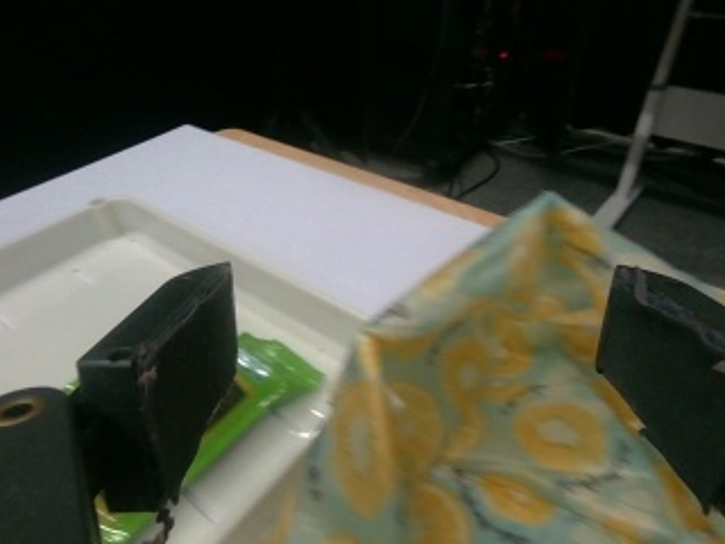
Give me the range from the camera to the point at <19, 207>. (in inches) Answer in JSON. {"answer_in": 20.0}
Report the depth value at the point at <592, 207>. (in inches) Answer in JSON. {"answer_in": 64.6}
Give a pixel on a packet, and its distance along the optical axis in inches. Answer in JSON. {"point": [259, 379], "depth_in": 11.8}
